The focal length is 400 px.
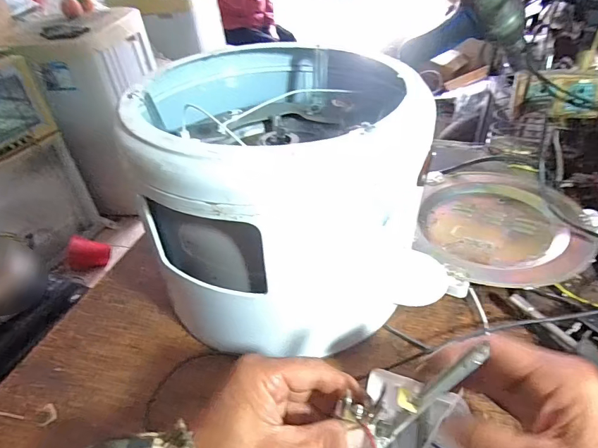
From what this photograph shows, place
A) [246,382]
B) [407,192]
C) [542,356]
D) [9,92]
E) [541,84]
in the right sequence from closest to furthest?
[542,356], [246,382], [407,192], [541,84], [9,92]

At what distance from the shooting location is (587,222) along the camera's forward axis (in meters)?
0.456

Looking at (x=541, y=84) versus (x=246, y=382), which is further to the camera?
(x=541, y=84)

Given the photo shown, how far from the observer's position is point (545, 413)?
0.213 meters

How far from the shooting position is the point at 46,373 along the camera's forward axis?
360 mm

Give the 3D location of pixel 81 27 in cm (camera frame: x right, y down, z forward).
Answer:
(-80.8, -73.0, 150.4)

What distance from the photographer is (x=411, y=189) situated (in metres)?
0.302

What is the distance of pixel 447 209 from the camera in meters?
0.513

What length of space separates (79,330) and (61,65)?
1.405 meters

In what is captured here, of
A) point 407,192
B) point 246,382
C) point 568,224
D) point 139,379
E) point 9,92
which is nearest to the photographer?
point 246,382

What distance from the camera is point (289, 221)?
27.1cm

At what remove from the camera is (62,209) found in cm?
160.3

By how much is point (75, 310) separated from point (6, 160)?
4.237 ft

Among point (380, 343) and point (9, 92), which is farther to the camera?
point (9, 92)

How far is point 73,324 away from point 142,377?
3.99 inches

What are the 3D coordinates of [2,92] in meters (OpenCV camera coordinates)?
(-0.991, -0.440, 1.355)

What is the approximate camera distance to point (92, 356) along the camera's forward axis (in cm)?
37.2

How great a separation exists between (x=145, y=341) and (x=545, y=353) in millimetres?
329

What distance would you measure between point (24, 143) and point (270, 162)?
1542mm

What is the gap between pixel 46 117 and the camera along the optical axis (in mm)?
1533

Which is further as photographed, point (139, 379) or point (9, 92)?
point (9, 92)

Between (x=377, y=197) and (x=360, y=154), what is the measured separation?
3.5 centimetres

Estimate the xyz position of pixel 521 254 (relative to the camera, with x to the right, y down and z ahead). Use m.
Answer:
(0.241, 0.033, 0.434)
